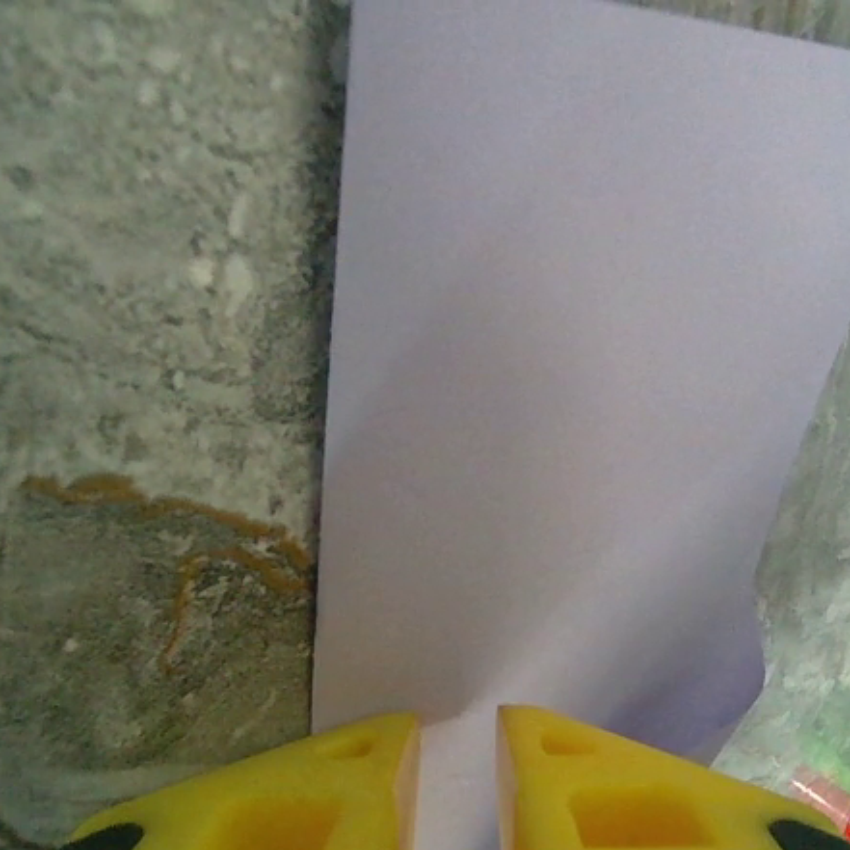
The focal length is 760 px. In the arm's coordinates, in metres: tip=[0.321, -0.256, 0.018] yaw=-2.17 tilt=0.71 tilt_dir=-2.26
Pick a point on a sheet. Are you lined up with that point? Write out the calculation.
Sheet: pixel (584, 386)
Where the gripper would land if lowered vertically: (432, 732)
Error right in the picture ≈ 0.022 m
Error up in the picture ≈ 0.042 m
Picture right, in the arm's axes = (cos(yaw), sin(yaw)) = (cos(-2.17), sin(-2.17)) = (-0.564, -0.826)
Picture up, in the arm's axes = (-sin(yaw), cos(yaw)) = (0.826, -0.564)
Move = error right · picture right + error up · picture up = 0.022 · (-0.564, -0.826) + 0.042 · (0.826, -0.564) = (0.022, -0.042) m
New position = tip + move = (0.321, -0.256) + (0.022, -0.042) = (0.343, -0.298) m
Distance to move = √(0.022² + (-0.042)²) = 0.047 m
Lined up (within 0.02 m)? 0.047 ≥ 0.02, so no
